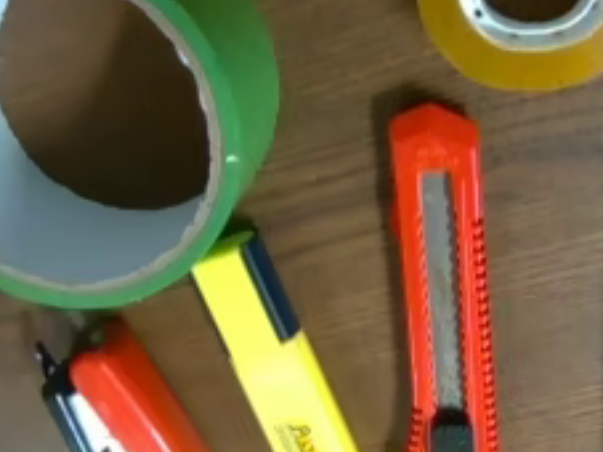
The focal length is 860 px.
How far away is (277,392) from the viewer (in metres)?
0.264

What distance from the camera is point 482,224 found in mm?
239

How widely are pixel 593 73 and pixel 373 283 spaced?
0.091 metres

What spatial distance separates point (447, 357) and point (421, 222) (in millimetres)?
46

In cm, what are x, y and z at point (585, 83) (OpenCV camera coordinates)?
(7.6, -3.8, 22.7)

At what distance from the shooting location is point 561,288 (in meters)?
0.251

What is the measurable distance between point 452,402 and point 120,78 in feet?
0.453

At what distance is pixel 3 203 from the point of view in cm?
23.8

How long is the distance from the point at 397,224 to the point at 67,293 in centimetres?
9.2

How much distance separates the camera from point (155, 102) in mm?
248

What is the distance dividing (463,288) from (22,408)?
0.157m

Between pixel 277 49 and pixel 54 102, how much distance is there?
0.222 ft

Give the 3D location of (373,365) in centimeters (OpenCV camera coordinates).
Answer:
(2.3, 4.4, 27.1)

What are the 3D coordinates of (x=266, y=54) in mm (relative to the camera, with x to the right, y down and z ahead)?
(-9, -45, 229)

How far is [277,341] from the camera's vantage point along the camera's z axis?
0.840ft

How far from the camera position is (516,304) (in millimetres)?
255

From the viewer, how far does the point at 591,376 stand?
26.1 centimetres

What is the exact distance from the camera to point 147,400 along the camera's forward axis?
0.268 metres
